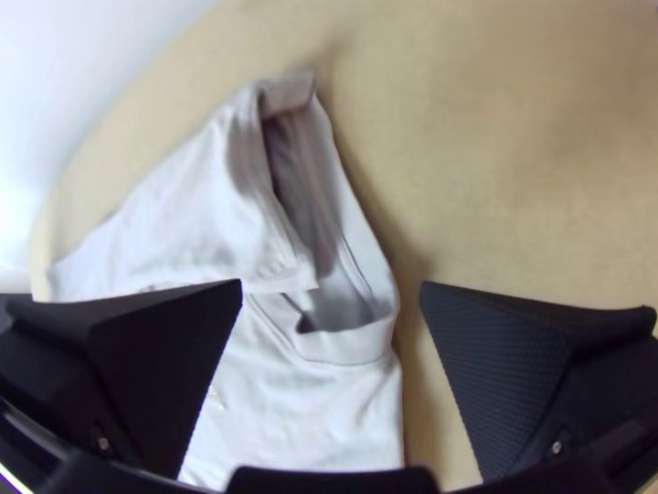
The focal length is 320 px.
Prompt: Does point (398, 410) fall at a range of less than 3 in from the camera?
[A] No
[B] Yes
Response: [A]

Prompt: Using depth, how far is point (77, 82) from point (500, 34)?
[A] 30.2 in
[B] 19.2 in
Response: [B]

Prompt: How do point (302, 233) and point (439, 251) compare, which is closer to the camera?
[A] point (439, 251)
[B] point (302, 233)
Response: [A]

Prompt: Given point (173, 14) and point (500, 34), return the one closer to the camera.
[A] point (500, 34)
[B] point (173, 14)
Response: [A]

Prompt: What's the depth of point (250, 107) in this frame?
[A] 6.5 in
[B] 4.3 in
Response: [A]

